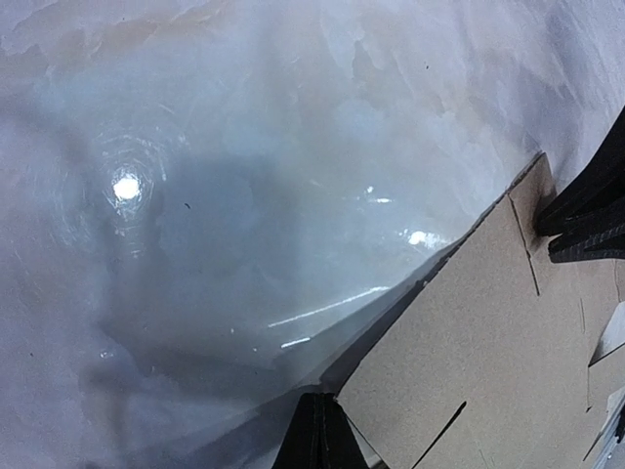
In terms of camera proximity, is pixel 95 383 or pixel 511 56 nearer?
pixel 95 383

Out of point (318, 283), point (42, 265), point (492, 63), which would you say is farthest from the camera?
point (492, 63)

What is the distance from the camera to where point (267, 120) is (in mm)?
88

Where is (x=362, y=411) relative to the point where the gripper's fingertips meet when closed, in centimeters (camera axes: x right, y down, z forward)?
(1.5, 0.7, 0.8)

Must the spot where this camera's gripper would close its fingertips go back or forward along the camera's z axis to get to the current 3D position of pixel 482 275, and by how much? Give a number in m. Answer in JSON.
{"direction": "forward", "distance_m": 0.026}

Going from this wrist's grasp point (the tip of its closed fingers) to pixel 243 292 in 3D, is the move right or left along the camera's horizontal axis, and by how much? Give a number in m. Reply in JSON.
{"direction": "left", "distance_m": 0.019}

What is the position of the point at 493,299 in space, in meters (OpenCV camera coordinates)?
(0.072, 0.026, 0.124)

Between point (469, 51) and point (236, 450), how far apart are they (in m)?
0.167

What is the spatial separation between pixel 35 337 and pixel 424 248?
0.389ft

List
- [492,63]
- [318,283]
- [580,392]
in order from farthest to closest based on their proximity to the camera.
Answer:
1. [580,392]
2. [492,63]
3. [318,283]

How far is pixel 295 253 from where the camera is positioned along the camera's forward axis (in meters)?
0.092

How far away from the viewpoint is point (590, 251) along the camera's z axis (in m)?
0.111

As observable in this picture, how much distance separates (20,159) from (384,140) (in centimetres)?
10.3

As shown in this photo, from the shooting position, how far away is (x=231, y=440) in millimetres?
87

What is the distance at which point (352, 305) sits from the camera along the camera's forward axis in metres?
0.100

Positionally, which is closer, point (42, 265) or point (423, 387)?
point (42, 265)

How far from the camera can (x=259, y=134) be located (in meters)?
0.087

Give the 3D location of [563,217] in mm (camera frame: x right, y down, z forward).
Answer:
(105, -8, 119)

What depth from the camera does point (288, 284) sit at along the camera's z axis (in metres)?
0.092

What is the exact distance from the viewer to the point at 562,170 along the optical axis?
148 millimetres

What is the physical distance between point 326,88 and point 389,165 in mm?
30

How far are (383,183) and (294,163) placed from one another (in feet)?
0.094

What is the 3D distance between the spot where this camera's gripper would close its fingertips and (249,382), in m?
0.022

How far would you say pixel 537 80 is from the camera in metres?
0.138

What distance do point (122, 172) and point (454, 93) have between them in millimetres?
113

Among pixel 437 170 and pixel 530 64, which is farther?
pixel 530 64

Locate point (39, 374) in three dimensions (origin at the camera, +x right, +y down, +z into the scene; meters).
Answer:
(-0.072, 0.037, 0.066)
